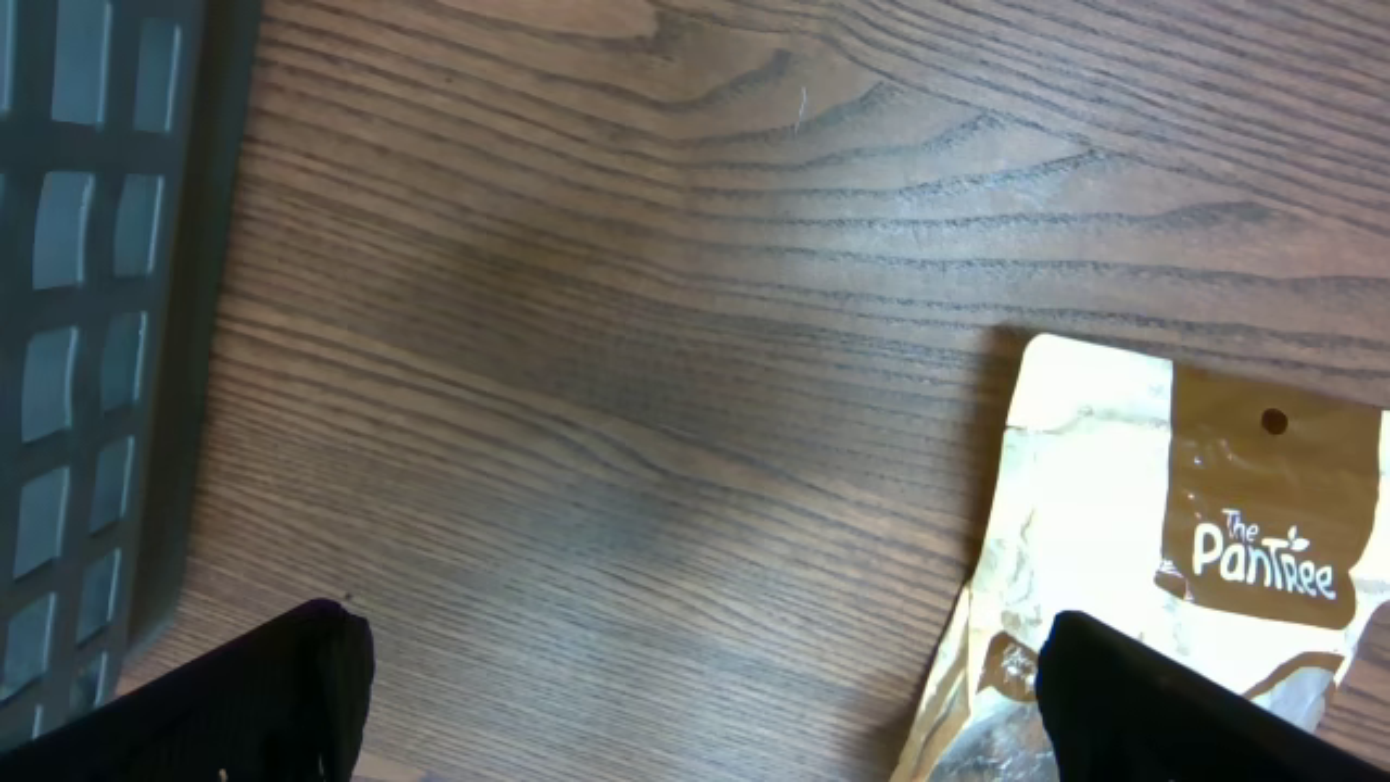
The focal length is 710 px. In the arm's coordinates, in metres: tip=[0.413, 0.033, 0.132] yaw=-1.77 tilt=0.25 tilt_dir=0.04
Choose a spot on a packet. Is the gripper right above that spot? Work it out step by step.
Packet: pixel (1189, 522)
Where the gripper would land: (721, 405)
Offset right in the image: about 0.129 m
Offset up in the image: about -0.020 m
Image right, in the arm's axes = (cos(yaw), sin(yaw)) = (cos(-1.77), sin(-1.77)) = (-0.198, -0.980)
Image up, in the arm's axes = (-sin(yaw), cos(yaw)) = (0.980, -0.198)
Move = offset right * image right + offset up * image up = 0.129 * (-0.198, -0.980) + (-0.020) * (0.980, -0.198) = (-0.045, -0.122) m
Goal = tip + move = (0.413, 0.033) + (-0.045, -0.122) = (0.368, -0.089) m
Length of the move = sqrt((-0.045)^2 + (-0.122)^2) = 0.130 m
Lined up (within 0.02 m)? 0.130 >= 0.02, so no
